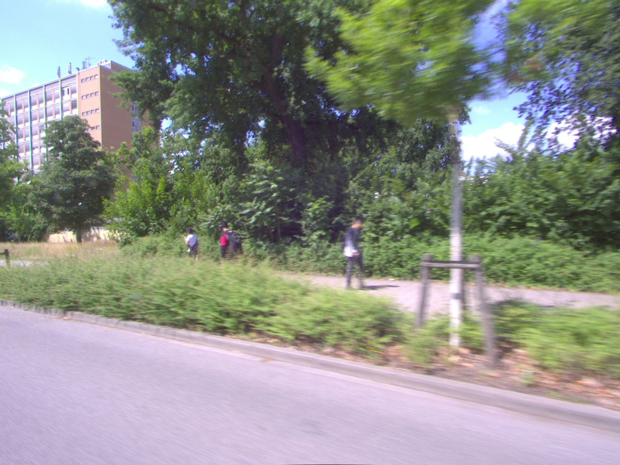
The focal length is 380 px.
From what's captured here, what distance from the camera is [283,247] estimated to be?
1341cm

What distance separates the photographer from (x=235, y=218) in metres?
15.6

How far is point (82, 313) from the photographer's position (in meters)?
7.51

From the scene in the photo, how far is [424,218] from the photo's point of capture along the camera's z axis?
1096 centimetres

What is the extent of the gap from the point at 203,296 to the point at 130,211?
1949 cm

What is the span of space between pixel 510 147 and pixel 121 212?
21.1m

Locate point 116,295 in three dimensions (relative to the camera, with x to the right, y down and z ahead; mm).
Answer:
(-3434, 1071, 6903)

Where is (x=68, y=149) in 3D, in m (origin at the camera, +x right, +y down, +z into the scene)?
(-19.87, -6.57, 32.38)

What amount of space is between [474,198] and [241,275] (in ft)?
24.7

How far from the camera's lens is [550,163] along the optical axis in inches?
380

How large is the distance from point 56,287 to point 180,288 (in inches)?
147

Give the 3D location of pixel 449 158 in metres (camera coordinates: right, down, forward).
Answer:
(12.21, -6.23, 32.88)

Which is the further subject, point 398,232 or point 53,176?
point 53,176

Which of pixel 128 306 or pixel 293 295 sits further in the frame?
pixel 128 306

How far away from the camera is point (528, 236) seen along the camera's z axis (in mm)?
9891

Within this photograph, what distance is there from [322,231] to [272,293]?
6833 millimetres

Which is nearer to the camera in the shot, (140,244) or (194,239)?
(194,239)

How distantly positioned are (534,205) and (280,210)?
320 inches

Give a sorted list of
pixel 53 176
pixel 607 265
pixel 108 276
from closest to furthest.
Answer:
pixel 108 276, pixel 607 265, pixel 53 176

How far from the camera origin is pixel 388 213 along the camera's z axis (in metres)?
11.7

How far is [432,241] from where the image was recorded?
35.8 feet

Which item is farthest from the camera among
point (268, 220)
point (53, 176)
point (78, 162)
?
point (78, 162)

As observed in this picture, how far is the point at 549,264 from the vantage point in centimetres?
861
